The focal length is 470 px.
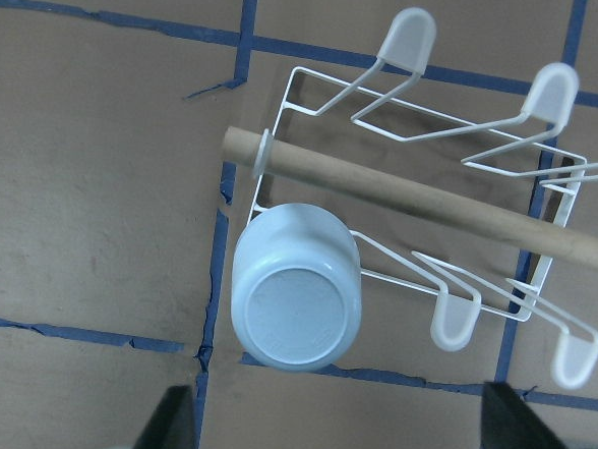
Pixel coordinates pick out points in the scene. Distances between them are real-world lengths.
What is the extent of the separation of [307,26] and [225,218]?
153mm

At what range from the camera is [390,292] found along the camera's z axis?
369 mm

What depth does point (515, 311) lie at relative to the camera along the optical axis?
37.2 cm

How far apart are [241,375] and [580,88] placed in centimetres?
34.1

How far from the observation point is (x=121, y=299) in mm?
366

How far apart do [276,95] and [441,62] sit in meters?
0.125

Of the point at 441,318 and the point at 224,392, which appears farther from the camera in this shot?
the point at 224,392

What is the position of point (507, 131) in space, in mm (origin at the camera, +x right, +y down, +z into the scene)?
(157, -70, 352)

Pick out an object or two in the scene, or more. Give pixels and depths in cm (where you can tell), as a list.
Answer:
- white wire rack (409,36)
- IKEA cup (296,300): 20.2 cm

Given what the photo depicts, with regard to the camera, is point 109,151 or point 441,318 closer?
point 441,318

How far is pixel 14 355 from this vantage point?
0.371m

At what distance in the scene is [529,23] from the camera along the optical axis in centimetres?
34.2

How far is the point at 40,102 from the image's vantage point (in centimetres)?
34.5

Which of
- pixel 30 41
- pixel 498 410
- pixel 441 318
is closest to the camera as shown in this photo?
pixel 498 410

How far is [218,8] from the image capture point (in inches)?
13.29

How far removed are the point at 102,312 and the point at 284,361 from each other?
0.218 metres

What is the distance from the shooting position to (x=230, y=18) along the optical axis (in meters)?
0.339

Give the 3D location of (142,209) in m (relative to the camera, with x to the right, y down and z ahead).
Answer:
(-0.118, -0.012, 0.357)
